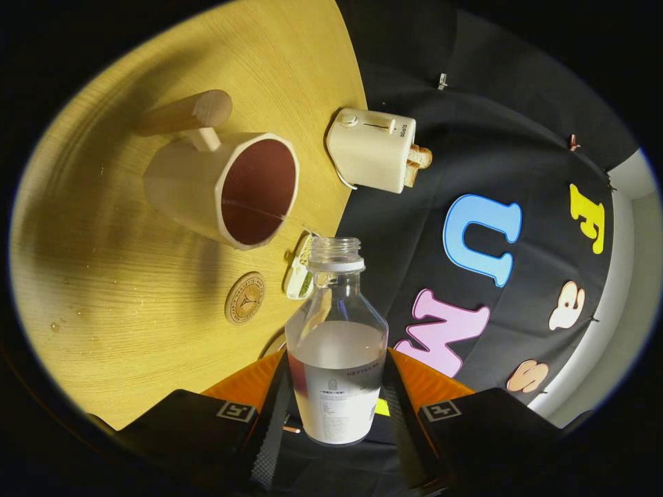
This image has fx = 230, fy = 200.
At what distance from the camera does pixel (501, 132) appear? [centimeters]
~61.9 cm
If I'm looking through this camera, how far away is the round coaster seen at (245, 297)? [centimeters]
~29.7 cm
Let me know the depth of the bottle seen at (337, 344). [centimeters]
~10.0 cm
